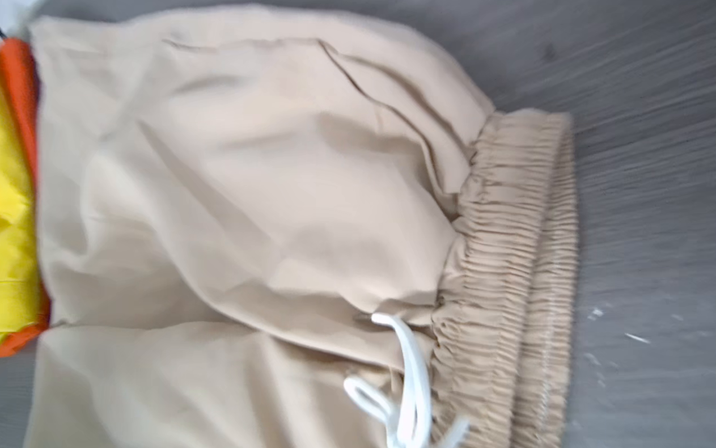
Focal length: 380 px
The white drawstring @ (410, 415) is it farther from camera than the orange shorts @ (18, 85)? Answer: no
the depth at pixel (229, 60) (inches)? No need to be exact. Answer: approx. 11 in
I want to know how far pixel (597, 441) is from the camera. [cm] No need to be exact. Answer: approx. 15 cm
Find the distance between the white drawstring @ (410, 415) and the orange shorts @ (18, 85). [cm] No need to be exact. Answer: approx. 53 cm
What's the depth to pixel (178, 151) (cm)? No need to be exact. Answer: approx. 29 cm
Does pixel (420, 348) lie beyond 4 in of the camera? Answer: yes
